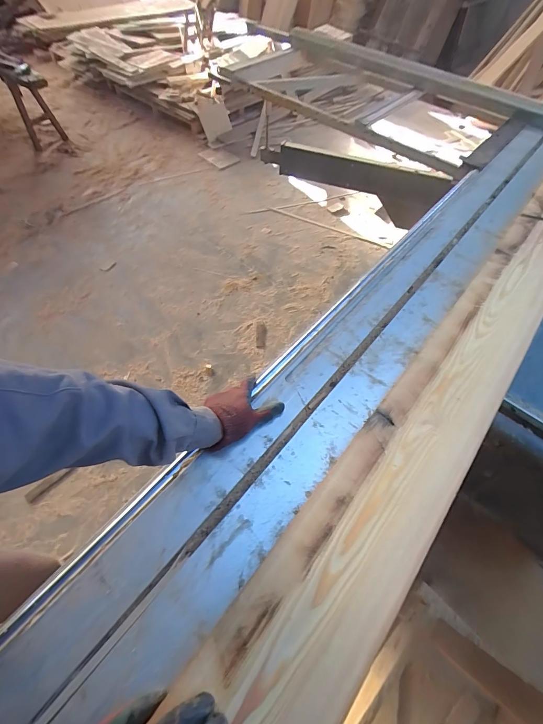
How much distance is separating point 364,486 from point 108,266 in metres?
2.049

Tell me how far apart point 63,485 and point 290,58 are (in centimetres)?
248.8

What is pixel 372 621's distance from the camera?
16.25 inches

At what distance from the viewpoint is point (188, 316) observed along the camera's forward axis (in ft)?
5.926

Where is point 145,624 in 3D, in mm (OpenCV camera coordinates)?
(-171, 356, 443)

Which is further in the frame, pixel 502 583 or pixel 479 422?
pixel 502 583

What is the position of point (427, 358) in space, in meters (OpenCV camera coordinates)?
(0.310, -0.007, 0.649)

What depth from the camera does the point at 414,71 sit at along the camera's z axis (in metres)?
1.860

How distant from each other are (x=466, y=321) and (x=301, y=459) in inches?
18.34

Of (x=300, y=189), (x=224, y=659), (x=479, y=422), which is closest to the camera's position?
(x=224, y=659)

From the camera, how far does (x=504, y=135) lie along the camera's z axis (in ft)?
4.386

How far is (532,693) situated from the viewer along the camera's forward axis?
20.23 inches

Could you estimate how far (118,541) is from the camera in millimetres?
492

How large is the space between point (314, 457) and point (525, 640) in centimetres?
111.0

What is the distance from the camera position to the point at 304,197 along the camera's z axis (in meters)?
2.407

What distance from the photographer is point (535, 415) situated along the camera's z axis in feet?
2.140

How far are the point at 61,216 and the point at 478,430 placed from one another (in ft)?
9.195

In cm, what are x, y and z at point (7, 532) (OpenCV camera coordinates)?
(-96.7, 62.4, 119.9)

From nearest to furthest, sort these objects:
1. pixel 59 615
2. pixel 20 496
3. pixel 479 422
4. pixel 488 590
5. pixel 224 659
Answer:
pixel 224 659
pixel 59 615
pixel 479 422
pixel 488 590
pixel 20 496

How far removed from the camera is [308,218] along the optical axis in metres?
2.300

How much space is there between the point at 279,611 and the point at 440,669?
102.9cm

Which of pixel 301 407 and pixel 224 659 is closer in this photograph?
pixel 224 659

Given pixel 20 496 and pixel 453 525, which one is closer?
pixel 453 525
